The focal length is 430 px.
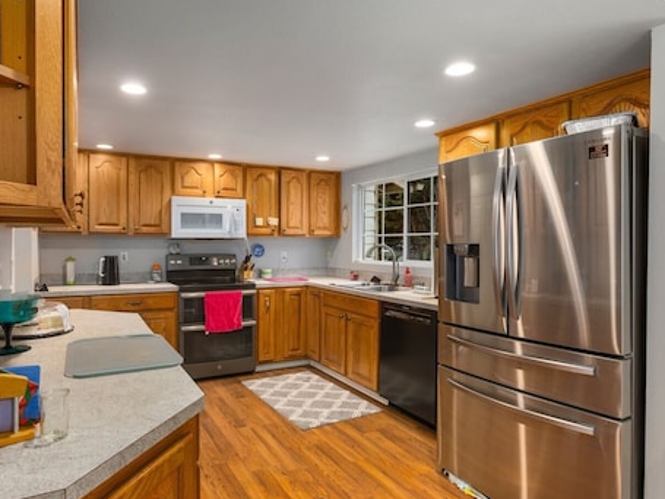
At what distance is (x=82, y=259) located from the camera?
391 centimetres

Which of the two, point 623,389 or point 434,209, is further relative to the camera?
point 434,209

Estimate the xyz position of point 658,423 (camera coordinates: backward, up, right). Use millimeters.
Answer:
(-1789, -662, 1223)

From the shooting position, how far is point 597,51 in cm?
204

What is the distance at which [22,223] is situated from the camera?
1613 millimetres

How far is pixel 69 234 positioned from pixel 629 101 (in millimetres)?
4291

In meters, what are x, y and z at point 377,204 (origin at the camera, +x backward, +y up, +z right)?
(-4.82, 0.50, 0.47)

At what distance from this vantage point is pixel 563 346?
1.91m

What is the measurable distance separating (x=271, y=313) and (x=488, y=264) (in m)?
2.56

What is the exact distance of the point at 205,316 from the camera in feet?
12.6

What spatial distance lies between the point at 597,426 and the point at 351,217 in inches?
134

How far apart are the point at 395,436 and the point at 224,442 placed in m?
1.13

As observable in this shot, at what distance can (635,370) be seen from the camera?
1816 millimetres

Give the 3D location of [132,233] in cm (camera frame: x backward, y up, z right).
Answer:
(-390, 15, -193)

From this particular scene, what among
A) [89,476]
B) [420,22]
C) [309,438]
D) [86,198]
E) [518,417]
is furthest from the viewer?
[86,198]

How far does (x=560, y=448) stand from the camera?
1.93 meters

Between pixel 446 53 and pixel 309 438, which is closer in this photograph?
pixel 446 53

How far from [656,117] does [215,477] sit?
8.57 ft

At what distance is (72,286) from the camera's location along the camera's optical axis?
12.0 feet

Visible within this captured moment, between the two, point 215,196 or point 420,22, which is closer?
point 420,22

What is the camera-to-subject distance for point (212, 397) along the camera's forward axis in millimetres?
3461

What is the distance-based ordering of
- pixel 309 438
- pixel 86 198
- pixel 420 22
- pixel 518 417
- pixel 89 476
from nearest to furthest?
pixel 89 476 → pixel 420 22 → pixel 518 417 → pixel 309 438 → pixel 86 198

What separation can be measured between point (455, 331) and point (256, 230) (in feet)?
8.83
